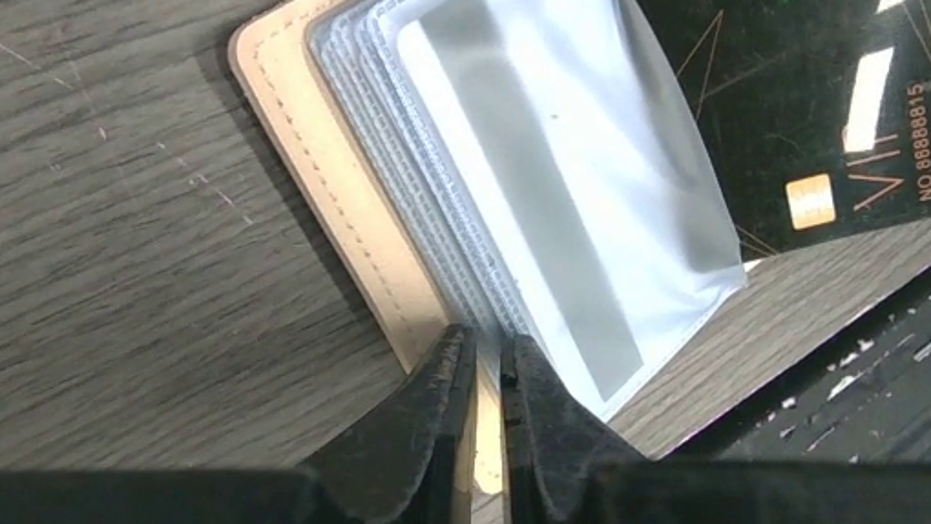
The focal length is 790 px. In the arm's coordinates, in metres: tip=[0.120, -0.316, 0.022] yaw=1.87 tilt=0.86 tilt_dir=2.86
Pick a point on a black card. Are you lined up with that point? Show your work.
Black card: pixel (789, 15)
Going straight down, the gripper lands at: (458, 336)
Gap right in the image ≈ 0.049 m
Gap up in the image ≈ 0.061 m
Image right, in the arm's axes = (cos(yaw), sin(yaw)) = (cos(1.87), sin(1.87)) = (-0.295, 0.956)
Image up, in the arm's axes = (-sin(yaw), cos(yaw)) = (-0.956, -0.295)
Move = gap right * image right + gap up * image up = 0.049 * (-0.295, 0.956) + 0.061 * (-0.956, -0.295) = (-0.073, 0.029) m
Goal = tip + move = (0.120, -0.316) + (-0.073, 0.029) = (0.047, -0.287) m
Length of the move = sqrt((-0.073)^2 + 0.029^2) = 0.079 m
Lined up (within 0.02 m)? 0.079 >= 0.02, so no
